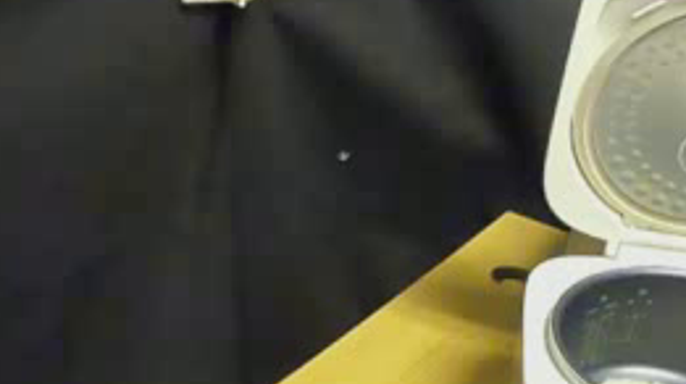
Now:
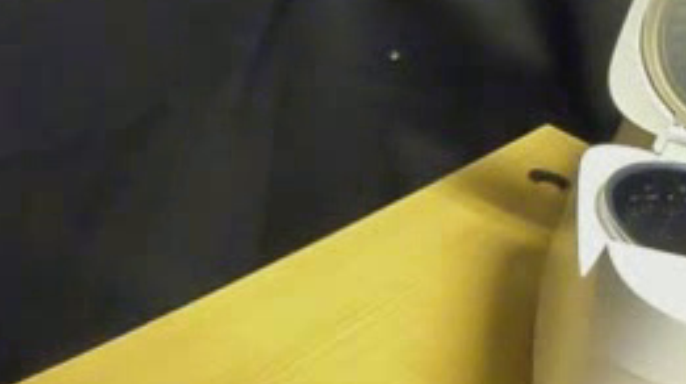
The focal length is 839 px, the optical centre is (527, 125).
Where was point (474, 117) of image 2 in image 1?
[435, 210]
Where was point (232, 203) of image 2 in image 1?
[206, 319]
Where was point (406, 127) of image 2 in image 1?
[367, 228]
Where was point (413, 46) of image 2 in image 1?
[361, 144]
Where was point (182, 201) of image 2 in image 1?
[154, 324]
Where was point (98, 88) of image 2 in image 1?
[44, 229]
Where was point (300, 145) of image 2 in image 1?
[264, 254]
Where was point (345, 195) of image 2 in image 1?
[318, 299]
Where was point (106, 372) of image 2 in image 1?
out of view
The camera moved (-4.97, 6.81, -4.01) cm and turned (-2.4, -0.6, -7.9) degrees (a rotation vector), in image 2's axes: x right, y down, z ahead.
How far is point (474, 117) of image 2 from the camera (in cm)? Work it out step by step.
In image 1: (435, 210)
Lens distortion: too large to triangulate
Depth ≈ 111.7 cm
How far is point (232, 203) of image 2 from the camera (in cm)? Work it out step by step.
In image 1: (206, 319)
Lens distortion: too large to triangulate
Depth ≈ 110.4 cm
